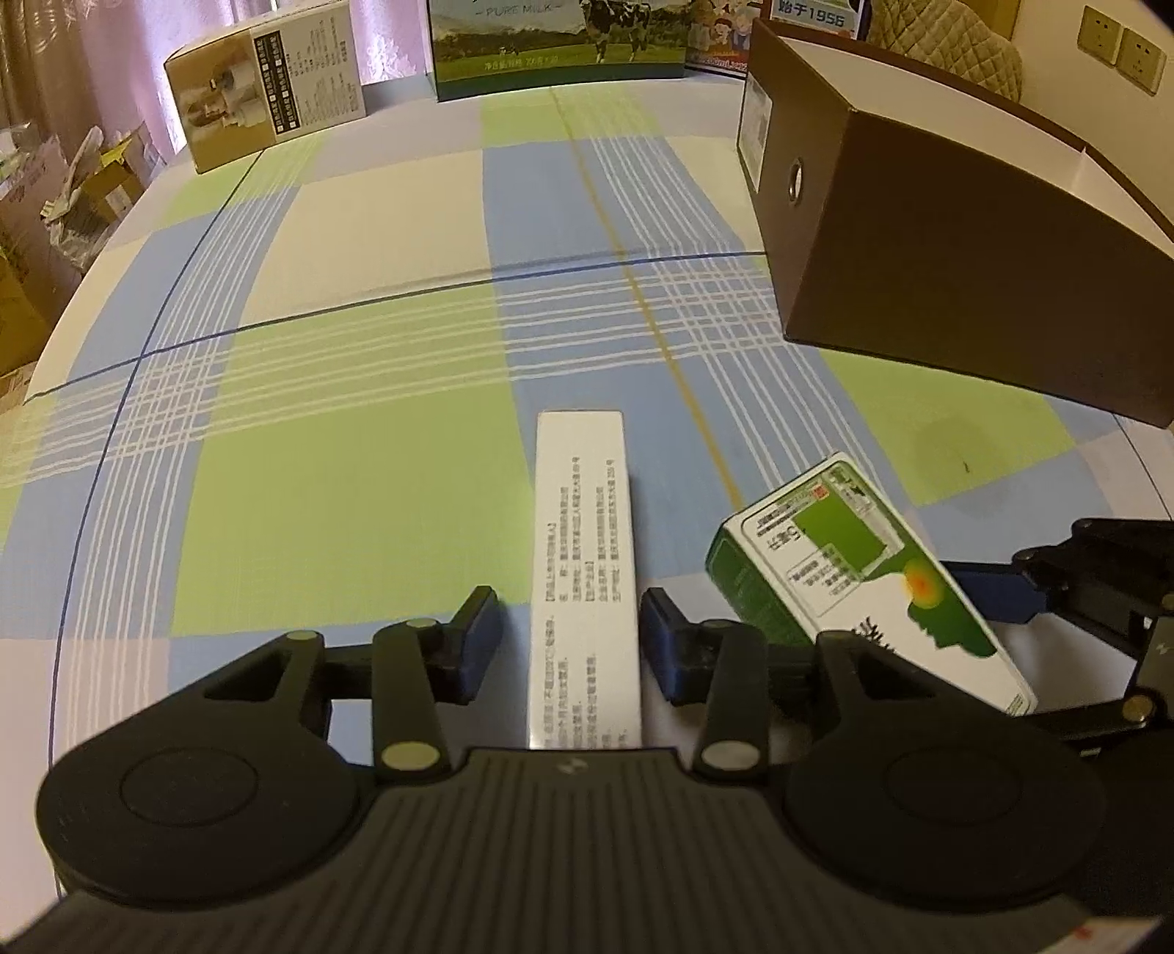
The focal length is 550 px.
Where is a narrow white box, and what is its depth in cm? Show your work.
Position in the image: (585, 580)
Opposite edges: (532, 580), (635, 579)
Size in the image = √((635 - 532)² + (580 - 579)²) = 103 px
Real size ≈ 2.6 cm
Depth = focal length × real size / size in the image = 550 × 2.6 / 103 = 13.9 cm
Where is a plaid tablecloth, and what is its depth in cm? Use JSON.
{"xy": [331, 478], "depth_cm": 20.2}
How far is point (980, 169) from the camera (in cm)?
14.7
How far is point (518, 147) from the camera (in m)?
0.368
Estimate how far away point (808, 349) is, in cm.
24.4
